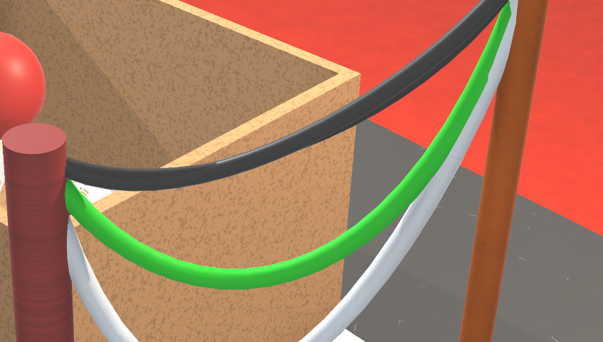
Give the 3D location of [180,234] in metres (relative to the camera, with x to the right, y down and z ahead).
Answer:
(-0.077, 0.040, 0.826)

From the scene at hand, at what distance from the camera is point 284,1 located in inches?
140.64

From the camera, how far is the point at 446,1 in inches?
143.37

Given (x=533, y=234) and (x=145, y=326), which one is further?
(x=533, y=234)

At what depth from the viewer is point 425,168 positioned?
58.8 cm

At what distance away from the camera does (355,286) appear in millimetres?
624

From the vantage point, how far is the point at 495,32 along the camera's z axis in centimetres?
55.8

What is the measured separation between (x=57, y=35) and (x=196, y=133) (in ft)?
0.545

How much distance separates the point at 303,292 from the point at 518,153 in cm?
42.0

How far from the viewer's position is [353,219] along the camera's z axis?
117.0 centimetres

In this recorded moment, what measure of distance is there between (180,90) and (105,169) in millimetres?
470

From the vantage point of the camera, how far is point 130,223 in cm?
78.1

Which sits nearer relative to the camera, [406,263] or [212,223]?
[212,223]

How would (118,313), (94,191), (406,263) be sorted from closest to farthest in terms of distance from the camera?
(118,313), (94,191), (406,263)

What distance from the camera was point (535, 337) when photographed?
103.8cm

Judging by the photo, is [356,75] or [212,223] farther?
[356,75]

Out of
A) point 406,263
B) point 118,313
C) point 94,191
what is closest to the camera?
point 118,313

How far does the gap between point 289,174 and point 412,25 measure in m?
2.631

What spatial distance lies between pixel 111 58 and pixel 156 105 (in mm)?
57

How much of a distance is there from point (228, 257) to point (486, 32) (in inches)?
105.73

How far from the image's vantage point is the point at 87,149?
3.779 feet

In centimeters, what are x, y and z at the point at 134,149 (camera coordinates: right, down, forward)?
(-14.3, -1.8, 111.0)

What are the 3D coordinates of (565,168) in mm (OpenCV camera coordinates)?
(584, -5, 2877)
